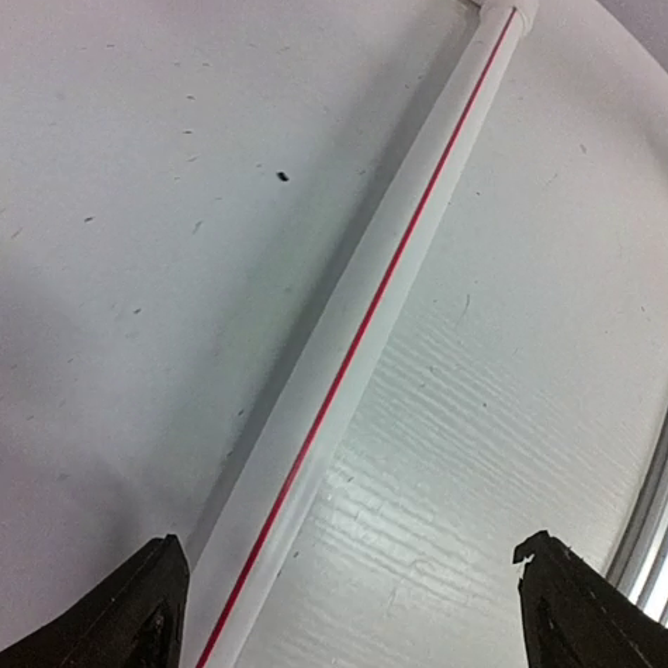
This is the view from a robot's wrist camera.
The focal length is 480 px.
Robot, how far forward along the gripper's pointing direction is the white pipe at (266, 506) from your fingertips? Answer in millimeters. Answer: Estimated 46 millimeters.
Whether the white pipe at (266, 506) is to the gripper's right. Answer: No
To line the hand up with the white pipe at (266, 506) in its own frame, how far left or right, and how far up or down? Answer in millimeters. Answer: The gripper should go 31 millimeters left and 33 millimeters down.
